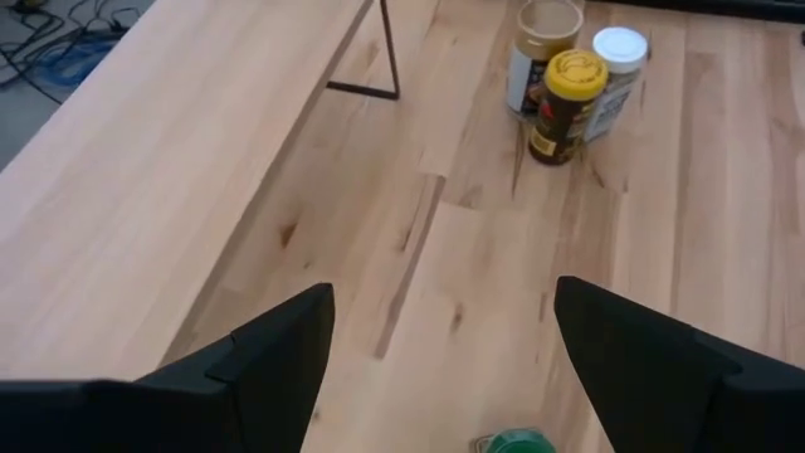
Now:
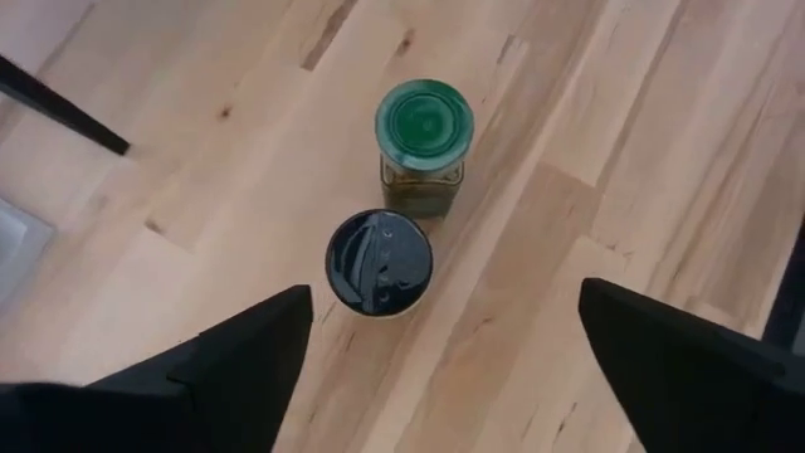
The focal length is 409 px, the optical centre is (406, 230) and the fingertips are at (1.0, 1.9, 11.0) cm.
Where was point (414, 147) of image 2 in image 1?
out of view
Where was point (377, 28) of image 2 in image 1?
[431, 308]
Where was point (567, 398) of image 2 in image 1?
out of view
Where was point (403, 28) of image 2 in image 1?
[452, 303]
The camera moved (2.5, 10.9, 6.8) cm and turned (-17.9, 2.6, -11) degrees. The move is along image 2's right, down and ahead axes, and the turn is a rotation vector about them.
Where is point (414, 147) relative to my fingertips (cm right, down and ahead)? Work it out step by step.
Match in image 1: out of view, so can't triangulate
Depth by eye ≈ 17.9 cm
Right of the camera = (x - centre x) × depth / focal length = (414 - 406) × 17.9 / 409 = 0.4 cm
Down from the camera = (y - centre y) × depth / focal length = (147 - 230) × 17.9 / 409 = -3.6 cm
Offset = (right, down, depth) - fingertips = (0.4, -3.6, 17.9) - (1.0, 1.9, 11.0) = (-0.6, -5.5, 6.9) cm
Between the fingers? no
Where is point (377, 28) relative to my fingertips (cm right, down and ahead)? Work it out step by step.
Match in image 1: (431, 308)
Lens distortion: small
With the camera's turn undone = (431, 308) rotated by (17.9, -2.6, 11) degrees = (409, 181)
Shift in y = 181 - 28 = 153 px
Pixels from centre = 181 - 230 = -49 px
Depth = (focal length × move down - pixels from centre × move ahead) / shift = (409 × 10.9 - (-49) × 6.8) / 153 = (4458.1 - (-333.2)) / 153 = 4791.3 / 153 = 31.3 cm
Right of the camera = (x - centre x) × depth / focal length = (377 - 406) × 31.3 / 409 = -2.2 cm
Down from the camera = (y - centre y) × depth / focal length = (28 - 230) × 31.3 / 409 = -15.5 cm
Offset = (right, down, depth) - fingertips = (-2.2, -15.5, 31.3) - (1.0, 1.9, 11.0) = (-3.2, -17.4, 20.3) cm
Between the fingers? no
